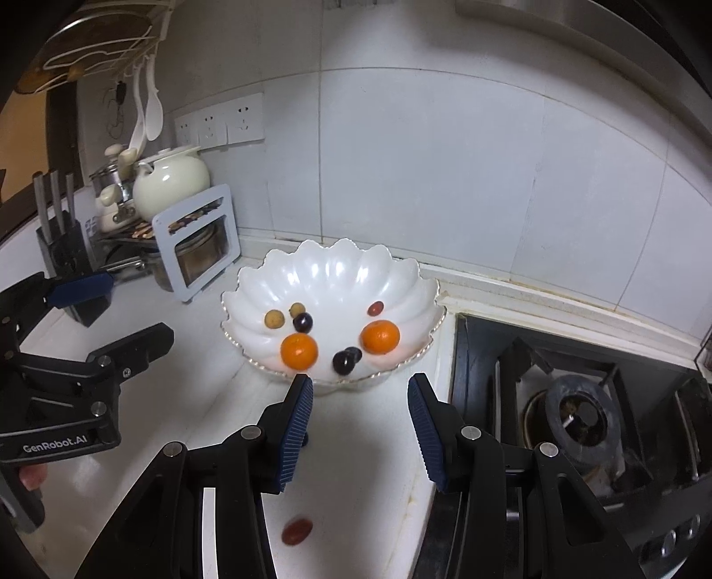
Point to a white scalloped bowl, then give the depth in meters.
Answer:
(329,250), 0.448 meters

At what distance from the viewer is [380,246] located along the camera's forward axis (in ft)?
1.445

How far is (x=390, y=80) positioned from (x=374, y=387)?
41.6 cm

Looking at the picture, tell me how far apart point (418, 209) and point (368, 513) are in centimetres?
40.5

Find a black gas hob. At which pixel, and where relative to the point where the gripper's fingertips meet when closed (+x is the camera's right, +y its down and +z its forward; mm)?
(579, 414), offset (235, 80, 78)

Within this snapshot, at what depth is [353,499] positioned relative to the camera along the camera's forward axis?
20.6cm

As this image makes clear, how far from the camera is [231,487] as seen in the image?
0.052 metres

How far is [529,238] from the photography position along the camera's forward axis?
36.4 cm

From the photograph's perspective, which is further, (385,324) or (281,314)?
(281,314)

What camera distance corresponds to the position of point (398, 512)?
0.195 metres

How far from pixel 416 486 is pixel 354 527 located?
7.1cm

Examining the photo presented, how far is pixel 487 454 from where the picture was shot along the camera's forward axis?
64 mm

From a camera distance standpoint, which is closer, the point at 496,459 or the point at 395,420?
the point at 496,459

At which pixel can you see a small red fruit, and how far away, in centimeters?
(376, 308), 39.3 centimeters

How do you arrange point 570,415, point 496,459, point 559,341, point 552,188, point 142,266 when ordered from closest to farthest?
point 496,459 < point 570,415 < point 552,188 < point 559,341 < point 142,266

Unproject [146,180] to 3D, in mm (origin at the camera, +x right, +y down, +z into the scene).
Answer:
(-362, -213, 323)

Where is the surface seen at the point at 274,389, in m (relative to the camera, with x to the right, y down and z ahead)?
(-0.101, 0.098, 0.302)

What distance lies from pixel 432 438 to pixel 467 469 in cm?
1.8

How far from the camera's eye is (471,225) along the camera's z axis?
390 mm

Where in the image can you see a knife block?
(62, 250)

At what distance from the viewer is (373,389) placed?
30.9 centimetres
